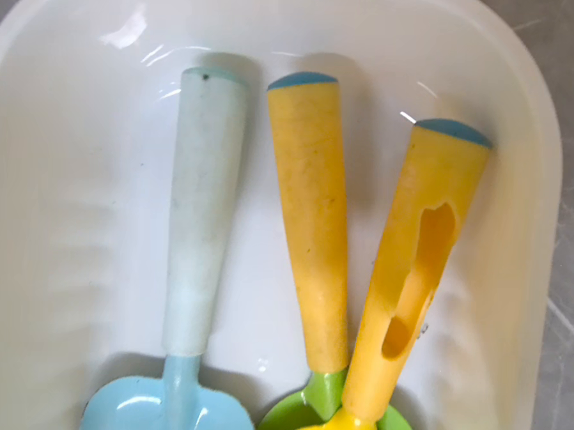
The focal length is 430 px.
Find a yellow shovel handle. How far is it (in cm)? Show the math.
Position in the image: (449, 147)
Endpoints: (358, 418), (457, 122)
Apparent size = √((457 − 358)² + (418 − 122)²) = 312 px
Physical size ≈ 10.3 cm
Distance from the camera = focal length × physical size ÷ apparent size = 430 × 10.3 ÷ 312 = 14.2 cm
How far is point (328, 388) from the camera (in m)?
0.169
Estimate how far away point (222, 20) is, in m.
0.138
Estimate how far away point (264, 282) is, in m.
0.182
